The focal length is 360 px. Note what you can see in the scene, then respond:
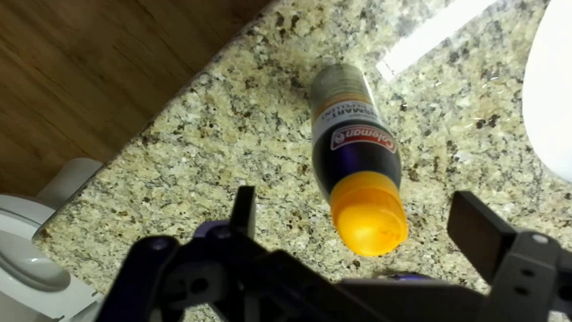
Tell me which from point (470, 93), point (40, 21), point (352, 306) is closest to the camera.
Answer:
point (352, 306)

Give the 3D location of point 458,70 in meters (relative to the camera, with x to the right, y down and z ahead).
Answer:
(0.153, -0.080, 0.317)

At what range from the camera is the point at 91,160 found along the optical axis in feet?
4.49

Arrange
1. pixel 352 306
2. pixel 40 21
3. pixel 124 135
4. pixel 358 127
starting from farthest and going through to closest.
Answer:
1. pixel 124 135
2. pixel 40 21
3. pixel 358 127
4. pixel 352 306

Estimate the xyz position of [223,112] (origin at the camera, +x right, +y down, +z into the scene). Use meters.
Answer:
(-0.061, -0.047, 0.350)

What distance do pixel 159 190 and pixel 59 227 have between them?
0.14 metres

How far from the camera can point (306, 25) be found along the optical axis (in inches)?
12.12

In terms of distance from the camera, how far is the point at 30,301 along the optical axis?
1.18m

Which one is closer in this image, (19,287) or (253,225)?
(253,225)

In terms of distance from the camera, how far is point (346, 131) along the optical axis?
205 millimetres

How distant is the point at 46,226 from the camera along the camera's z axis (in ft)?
1.45

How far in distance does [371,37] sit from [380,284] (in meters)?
0.26

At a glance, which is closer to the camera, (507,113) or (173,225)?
(507,113)

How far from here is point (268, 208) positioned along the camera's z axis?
40.1 centimetres

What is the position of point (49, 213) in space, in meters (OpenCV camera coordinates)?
(-0.689, 0.153, 1.050)

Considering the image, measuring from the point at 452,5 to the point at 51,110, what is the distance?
142.1 cm

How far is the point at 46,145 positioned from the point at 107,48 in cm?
49.7

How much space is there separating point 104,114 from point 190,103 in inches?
44.24

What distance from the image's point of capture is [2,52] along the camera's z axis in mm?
1216

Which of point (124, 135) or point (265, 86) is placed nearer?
point (265, 86)

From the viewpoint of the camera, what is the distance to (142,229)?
427mm

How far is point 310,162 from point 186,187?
139 mm

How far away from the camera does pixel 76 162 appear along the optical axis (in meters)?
1.32
